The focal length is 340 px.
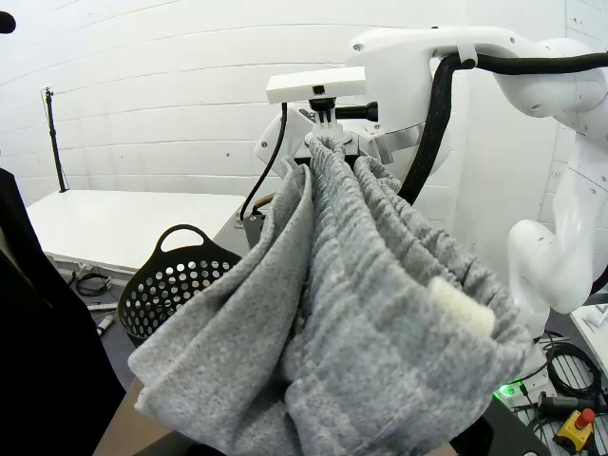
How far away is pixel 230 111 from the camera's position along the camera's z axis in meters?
1.703

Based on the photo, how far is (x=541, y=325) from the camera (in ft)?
1.974

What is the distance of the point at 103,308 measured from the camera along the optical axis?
1881 millimetres

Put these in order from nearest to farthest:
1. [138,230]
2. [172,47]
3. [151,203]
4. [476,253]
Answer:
[138,230]
[151,203]
[172,47]
[476,253]

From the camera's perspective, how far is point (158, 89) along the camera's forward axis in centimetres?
165.3

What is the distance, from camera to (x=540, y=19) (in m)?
1.179

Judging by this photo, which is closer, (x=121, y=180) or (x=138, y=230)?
(x=138, y=230)

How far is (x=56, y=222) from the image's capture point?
118.3 cm

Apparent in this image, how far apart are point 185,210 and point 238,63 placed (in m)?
0.851

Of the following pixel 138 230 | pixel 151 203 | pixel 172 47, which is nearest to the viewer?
pixel 138 230

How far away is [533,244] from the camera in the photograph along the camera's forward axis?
23.15 inches

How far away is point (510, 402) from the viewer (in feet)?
2.109

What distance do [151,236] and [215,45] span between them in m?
1.080

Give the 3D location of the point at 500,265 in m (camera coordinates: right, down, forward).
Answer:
(1.178, 0.200, 1.803)

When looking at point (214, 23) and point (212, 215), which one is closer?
point (212, 215)

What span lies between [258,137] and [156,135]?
59.7cm

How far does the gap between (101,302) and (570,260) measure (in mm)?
2347

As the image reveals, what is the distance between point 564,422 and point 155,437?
89.0cm

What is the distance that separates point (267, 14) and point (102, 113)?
3.626 feet

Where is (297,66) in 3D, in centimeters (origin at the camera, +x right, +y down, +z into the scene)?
(-2.1, -83.6, 159.7)

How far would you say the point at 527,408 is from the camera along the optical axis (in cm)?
62.6

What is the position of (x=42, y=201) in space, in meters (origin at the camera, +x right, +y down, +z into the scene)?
(-1.325, -0.153, 1.395)

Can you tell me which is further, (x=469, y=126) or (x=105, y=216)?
(x=469, y=126)
